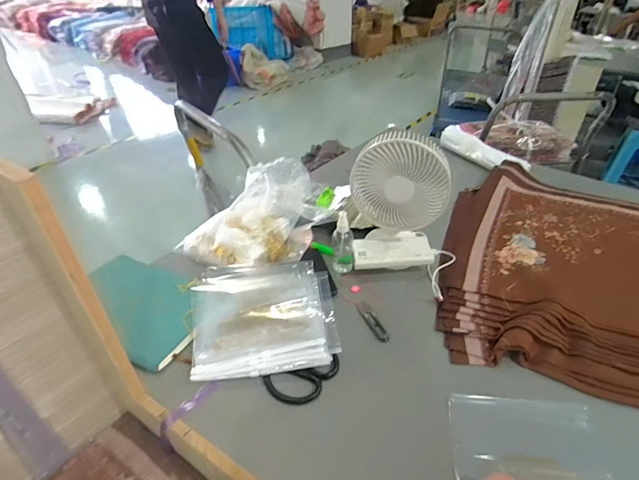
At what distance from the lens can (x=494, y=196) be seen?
3.319 ft

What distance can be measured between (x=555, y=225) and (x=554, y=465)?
62.3cm

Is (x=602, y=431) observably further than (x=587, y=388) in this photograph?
No

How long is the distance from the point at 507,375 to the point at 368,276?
1.037 feet

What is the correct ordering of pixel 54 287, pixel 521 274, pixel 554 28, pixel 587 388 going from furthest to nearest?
pixel 554 28 → pixel 521 274 → pixel 587 388 → pixel 54 287

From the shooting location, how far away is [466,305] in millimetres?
707

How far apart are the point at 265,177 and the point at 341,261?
9.67 inches

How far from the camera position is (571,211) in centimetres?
96.6

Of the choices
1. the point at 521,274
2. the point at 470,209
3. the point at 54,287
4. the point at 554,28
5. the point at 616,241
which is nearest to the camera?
the point at 54,287

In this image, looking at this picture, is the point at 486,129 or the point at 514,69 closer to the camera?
the point at 486,129

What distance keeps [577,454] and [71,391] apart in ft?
2.316

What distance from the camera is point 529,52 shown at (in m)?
2.071

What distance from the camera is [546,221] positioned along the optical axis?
3.064 feet

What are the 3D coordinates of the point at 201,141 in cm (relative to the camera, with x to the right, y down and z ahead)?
(-65.9, -55.2, 237.2)

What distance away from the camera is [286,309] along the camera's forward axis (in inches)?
27.63

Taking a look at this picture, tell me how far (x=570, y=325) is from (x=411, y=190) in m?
0.376

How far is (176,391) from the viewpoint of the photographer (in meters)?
0.615

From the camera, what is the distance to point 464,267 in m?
0.783

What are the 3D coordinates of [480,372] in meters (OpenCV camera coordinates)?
(0.264, 0.218, 0.607)

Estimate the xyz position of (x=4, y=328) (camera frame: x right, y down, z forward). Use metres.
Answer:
(-0.351, 0.102, 0.480)

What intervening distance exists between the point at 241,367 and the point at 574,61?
96.66 inches

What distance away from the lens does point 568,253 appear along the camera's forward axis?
0.822 meters
